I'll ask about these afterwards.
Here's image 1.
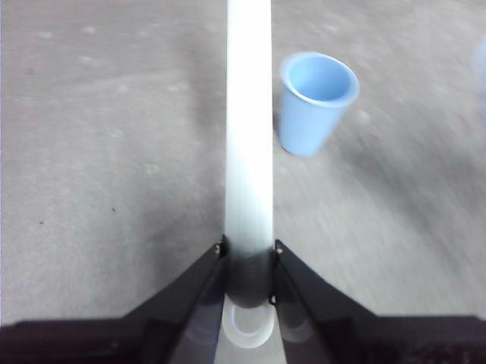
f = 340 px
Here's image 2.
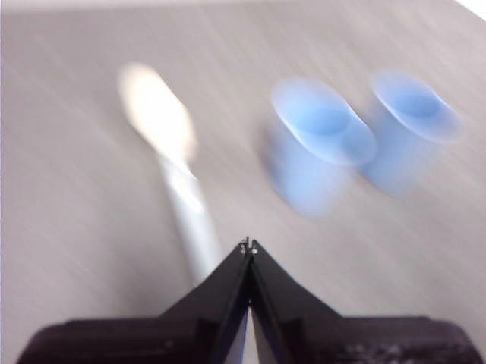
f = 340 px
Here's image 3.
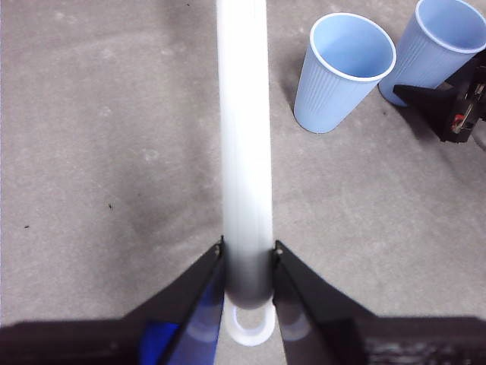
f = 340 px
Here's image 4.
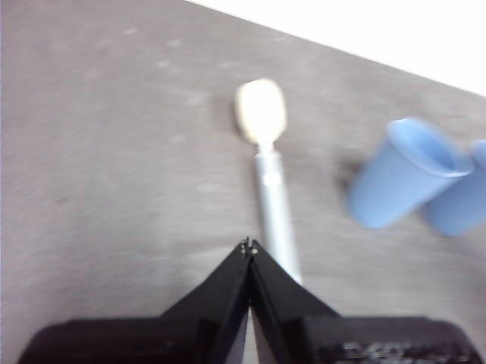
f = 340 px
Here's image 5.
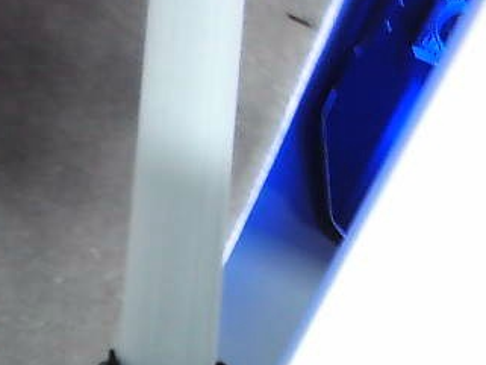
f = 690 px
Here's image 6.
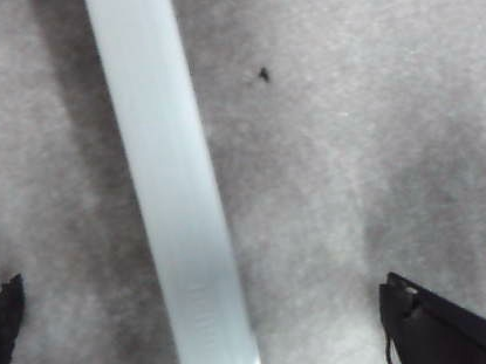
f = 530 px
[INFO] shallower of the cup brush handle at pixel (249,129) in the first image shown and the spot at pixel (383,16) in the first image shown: cup brush handle at pixel (249,129) in the first image shown
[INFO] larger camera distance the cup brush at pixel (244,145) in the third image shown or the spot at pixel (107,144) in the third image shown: spot at pixel (107,144) in the third image shown
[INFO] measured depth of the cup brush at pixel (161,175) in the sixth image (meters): 0.12
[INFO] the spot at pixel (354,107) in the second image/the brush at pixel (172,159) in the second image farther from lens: spot at pixel (354,107) in the second image
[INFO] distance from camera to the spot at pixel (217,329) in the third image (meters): 0.12
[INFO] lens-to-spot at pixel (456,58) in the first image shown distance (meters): 0.62
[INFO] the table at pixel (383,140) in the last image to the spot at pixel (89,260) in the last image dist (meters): 0.08
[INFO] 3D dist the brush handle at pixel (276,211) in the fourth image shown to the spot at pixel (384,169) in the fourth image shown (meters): 0.12
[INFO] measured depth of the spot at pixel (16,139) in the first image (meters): 0.43
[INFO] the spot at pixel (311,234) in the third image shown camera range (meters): 0.35
